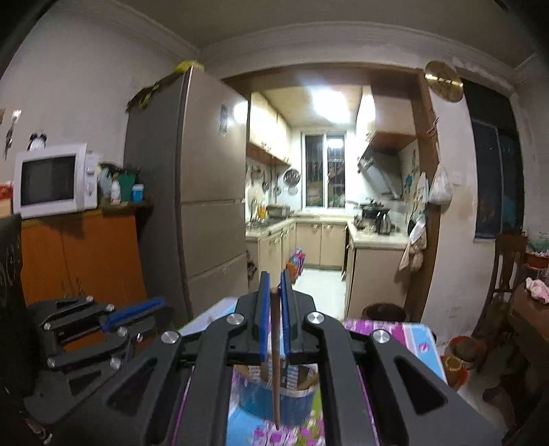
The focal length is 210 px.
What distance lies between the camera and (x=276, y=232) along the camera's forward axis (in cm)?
224.4

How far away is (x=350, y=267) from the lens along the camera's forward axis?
178.8cm

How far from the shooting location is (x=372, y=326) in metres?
0.579

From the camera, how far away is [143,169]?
3.095ft

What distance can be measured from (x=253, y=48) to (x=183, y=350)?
1.959 m

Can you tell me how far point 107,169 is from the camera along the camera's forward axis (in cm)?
76.3

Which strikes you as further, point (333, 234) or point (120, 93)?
point (333, 234)

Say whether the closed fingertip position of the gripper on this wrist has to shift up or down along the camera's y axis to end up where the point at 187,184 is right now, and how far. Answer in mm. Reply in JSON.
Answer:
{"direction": "up", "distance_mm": 227}

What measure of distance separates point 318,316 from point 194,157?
971mm

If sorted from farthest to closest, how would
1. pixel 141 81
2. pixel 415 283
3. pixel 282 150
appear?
pixel 282 150 → pixel 415 283 → pixel 141 81

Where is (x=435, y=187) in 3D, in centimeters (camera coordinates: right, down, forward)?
(101.7, -25.3, 104.1)

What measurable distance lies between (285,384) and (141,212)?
1.077 m

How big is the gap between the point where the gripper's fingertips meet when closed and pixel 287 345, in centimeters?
6.0

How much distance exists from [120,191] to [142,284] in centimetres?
48.2

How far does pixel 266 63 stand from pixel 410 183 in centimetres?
163.4

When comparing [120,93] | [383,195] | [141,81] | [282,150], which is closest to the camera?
[120,93]

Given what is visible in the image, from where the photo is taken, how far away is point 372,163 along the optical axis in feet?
7.047

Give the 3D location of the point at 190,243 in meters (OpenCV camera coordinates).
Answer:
(-0.394, 0.077, 0.915)

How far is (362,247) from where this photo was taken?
5.080 ft

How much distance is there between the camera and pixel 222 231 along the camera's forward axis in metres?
1.148

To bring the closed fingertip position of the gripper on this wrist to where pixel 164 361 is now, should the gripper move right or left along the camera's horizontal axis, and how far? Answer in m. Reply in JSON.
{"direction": "left", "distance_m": 0.038}

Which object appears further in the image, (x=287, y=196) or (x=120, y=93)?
(x=287, y=196)

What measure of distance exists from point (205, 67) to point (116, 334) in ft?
6.861

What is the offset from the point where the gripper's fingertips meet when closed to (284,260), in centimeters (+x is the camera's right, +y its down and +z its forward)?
(10.2, 39.1, 251.5)

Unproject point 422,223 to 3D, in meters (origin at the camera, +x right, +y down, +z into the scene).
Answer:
(1.020, -0.020, 1.210)

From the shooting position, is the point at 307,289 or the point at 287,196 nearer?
the point at 307,289

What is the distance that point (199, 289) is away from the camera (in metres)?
0.968
